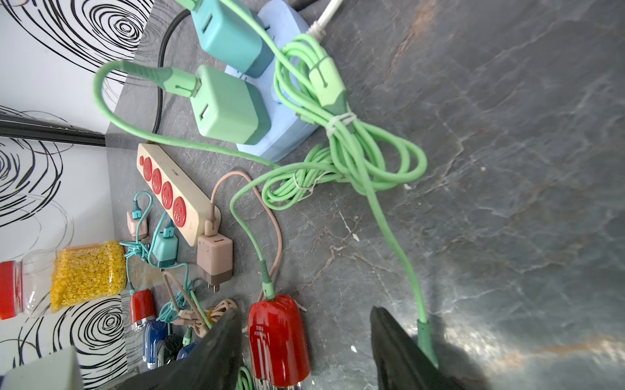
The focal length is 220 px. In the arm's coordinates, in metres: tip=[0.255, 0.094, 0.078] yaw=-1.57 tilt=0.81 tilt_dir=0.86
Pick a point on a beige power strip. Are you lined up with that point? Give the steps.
Beige power strip: at (181, 197)
Where the gripper would land if lowered vertically: (372, 275)
Error right in the image ≈ -0.241 m
Error up in the image ≈ 0.051 m
Image right, in the arm's axes = (cos(yaw), sin(yaw)) = (cos(-1.57), sin(-1.57)) = (0.001, -1.000)
Image up, in the arm's axes = (-sin(yaw), cos(yaw)) = (1.000, 0.001)
Move = error right × image right + error up × image up = -0.241 × (0.001, -1.000) + 0.051 × (1.000, 0.001) = (0.051, 0.241) m
Goal = tip + move = (0.255, 0.094) + (0.051, 0.241) = (0.306, 0.335) m
Length of the move = √(0.051² + 0.241²) = 0.246 m
Lined up (within 0.02 m)? 0.246 ≥ 0.02, so no
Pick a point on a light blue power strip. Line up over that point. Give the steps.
Light blue power strip: at (289, 130)
Where the gripper would land if lowered vertically: (372, 275)
Error right in the image ≈ -0.052 m
Error up in the image ≈ 0.097 m
Image right, in the arm's axes = (cos(yaw), sin(yaw)) = (cos(-1.57), sin(-1.57)) = (0.001, -1.000)
Image up, in the arm's axes = (-sin(yaw), cos(yaw)) = (1.000, 0.001)
Move = error right × image right + error up × image up = -0.052 × (0.001, -1.000) + 0.097 × (1.000, 0.001) = (0.097, 0.052) m
Goal = tip + move = (0.255, 0.094) + (0.097, 0.052) = (0.352, 0.146) m
Length of the move = √(0.097² + 0.052²) = 0.110 m
Lined up before moving (within 0.02 m)? 0.110 ≥ 0.02, so no
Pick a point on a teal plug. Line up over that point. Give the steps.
Teal plug: at (231, 41)
Where the gripper would land if lowered vertically: (372, 275)
Error right in the image ≈ -0.065 m
Error up in the image ≈ 0.143 m
Image right, in the arm's axes = (cos(yaw), sin(yaw)) = (cos(-1.57), sin(-1.57)) = (0.001, -1.000)
Image up, in the arm's axes = (-sin(yaw), cos(yaw)) = (1.000, 0.001)
Move = error right × image right + error up × image up = -0.065 × (0.001, -1.000) + 0.143 × (1.000, 0.001) = (0.143, 0.065) m
Goal = tip + move = (0.255, 0.094) + (0.143, 0.065) = (0.398, 0.159) m
Length of the move = √(0.143² + 0.065²) = 0.157 m
Lined up before moving (within 0.02 m)? 0.157 ≥ 0.02, so no
